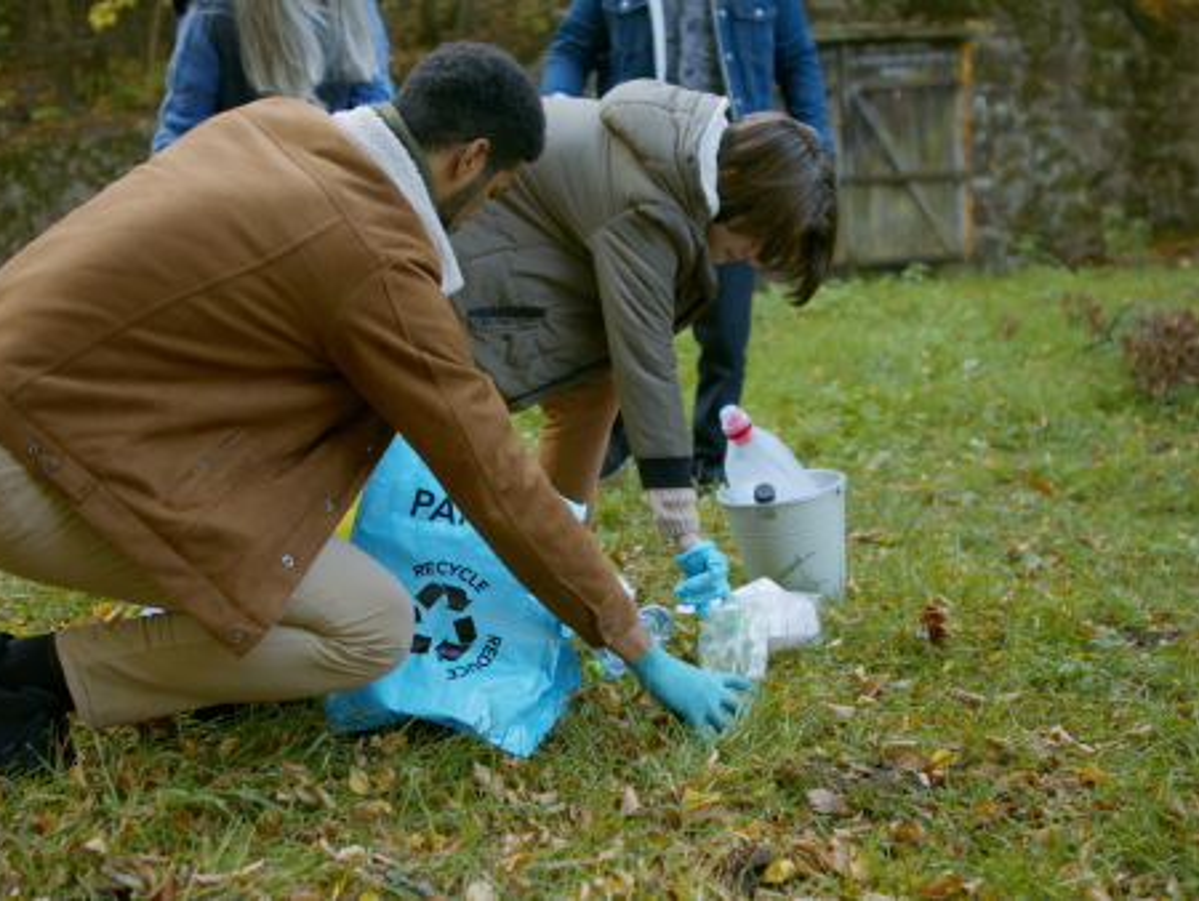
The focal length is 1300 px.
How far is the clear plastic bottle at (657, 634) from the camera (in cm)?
321.5
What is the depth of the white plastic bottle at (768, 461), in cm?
358.2
